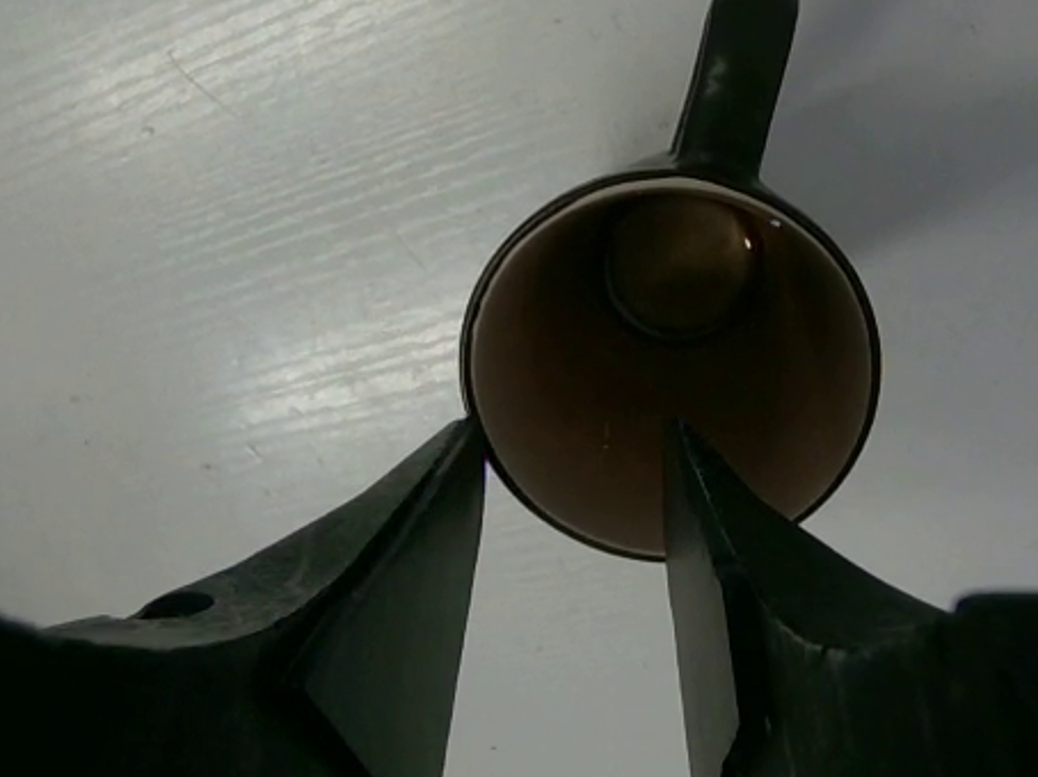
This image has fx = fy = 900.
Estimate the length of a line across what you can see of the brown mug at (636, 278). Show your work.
Actual size ≈ 5.7 cm
Endpoints: (464, 319), (825, 234)
Apparent size = √((825 − 464)² + (319 − 234)²) = 371 px
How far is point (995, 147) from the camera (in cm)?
20.2
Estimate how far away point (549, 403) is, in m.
0.17
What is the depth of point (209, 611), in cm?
7.4
